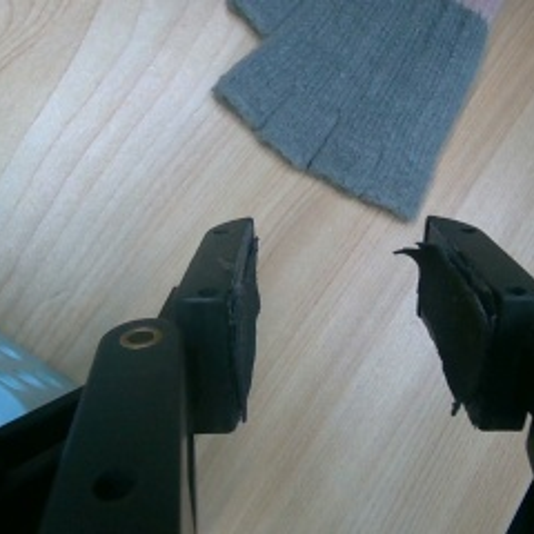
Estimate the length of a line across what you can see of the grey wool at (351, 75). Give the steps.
Actual size ~ 8.8 cm
Edges: (266, 40), (455, 119)
Size in the image = sqrt((455 - 266)**2 + (119 - 40)**2) = 205 px
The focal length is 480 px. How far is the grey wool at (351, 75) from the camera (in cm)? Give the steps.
Distance from the camera = focal length * actual size / size in the image = 480 * 8.8 / 205 = 20.6 cm
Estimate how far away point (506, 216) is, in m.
0.209
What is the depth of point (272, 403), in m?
0.179
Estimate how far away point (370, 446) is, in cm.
18.2
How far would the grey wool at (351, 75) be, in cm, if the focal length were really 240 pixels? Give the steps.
Distance from the camera = focal length * actual size / size in the image = 240 * 8.8 / 205 = 10.3 cm
